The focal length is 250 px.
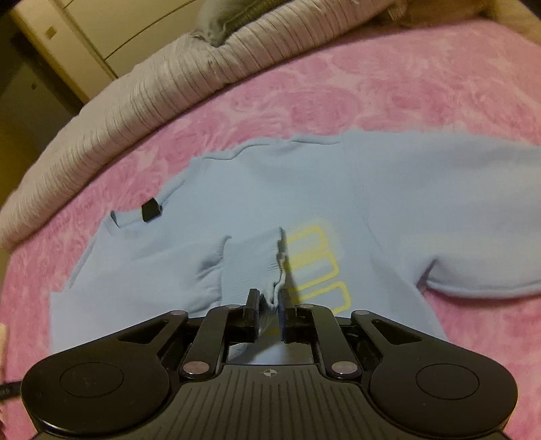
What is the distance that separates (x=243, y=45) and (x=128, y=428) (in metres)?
0.483

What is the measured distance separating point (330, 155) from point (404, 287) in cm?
13.9

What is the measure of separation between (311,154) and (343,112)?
0.079m

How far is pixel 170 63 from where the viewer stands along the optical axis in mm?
376

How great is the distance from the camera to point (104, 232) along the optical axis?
31.5 centimetres

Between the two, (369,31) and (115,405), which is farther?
(369,31)

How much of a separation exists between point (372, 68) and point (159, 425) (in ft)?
1.311

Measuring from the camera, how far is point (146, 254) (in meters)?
0.241

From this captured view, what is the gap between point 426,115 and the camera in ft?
0.682

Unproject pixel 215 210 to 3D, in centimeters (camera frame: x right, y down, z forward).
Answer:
(-5.0, -2.6, 24.8)

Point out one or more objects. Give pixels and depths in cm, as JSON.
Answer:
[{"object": "ribbed beige cover", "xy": [135, 102], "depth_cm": 39.2}, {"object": "pink rose-patterned blanket", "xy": [423, 81], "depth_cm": 23.2}, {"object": "small black tag", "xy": [150, 210], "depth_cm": 28.6}, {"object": "light blue sweatshirt", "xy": [264, 190], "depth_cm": 23.5}, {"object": "ribbed cuff", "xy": [254, 264], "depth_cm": 17.6}]

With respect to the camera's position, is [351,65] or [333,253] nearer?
[333,253]

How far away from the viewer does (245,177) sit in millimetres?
252

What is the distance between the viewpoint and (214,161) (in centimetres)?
28.2

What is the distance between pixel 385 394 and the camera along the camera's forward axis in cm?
4.5

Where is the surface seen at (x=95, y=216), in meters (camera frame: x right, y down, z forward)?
(-0.297, -0.034, 0.373)

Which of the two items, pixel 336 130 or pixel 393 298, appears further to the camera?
pixel 336 130

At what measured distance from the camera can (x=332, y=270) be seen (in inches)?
6.20
